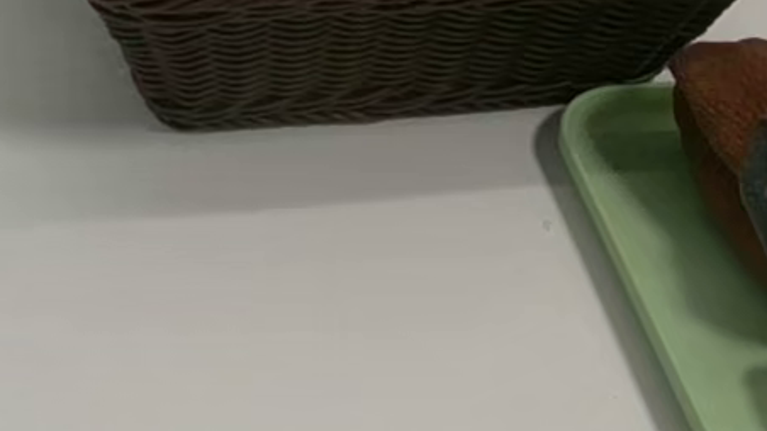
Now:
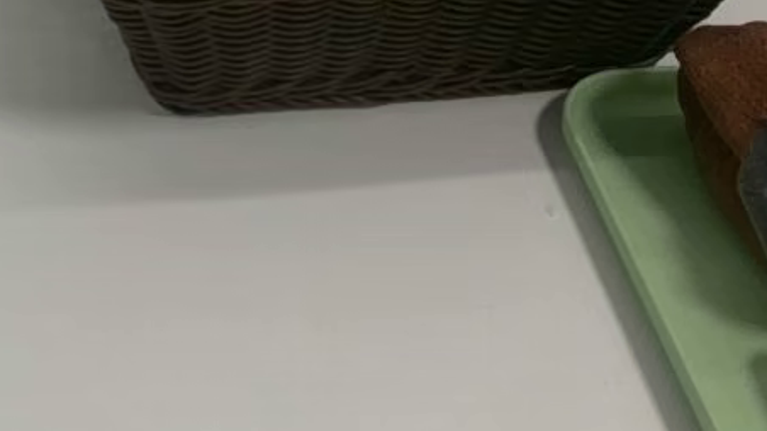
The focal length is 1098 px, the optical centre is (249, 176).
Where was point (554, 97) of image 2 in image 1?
[550, 113]
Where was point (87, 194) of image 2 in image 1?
[87, 209]
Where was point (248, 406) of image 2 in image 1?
[247, 420]
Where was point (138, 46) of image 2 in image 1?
[138, 63]
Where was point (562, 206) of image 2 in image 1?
[559, 220]
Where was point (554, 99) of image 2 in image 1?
[550, 114]
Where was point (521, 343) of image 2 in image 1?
[519, 358]
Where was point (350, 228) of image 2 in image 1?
[348, 243]
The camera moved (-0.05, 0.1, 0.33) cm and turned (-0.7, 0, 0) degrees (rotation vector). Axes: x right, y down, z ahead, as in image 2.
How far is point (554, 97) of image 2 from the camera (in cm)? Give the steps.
In image 1: (550, 113)
Lens distortion: small
Corrected for the turn = (550, 113) rotated by (0.7, 0, 0) degrees = (550, 100)
Shift in x = 550 − 554 = -4 px, too small to triangulate
Estimated depth ≈ 48.3 cm
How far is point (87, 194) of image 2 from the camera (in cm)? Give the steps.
In image 1: (87, 209)
Lens distortion: small
Corrected for the turn = (87, 209) rotated by (0.7, 0, 0) degrees = (87, 196)
Shift in y = 196 − 194 = 2 px, too small to triangulate
Estimated depth ≈ 43.8 cm
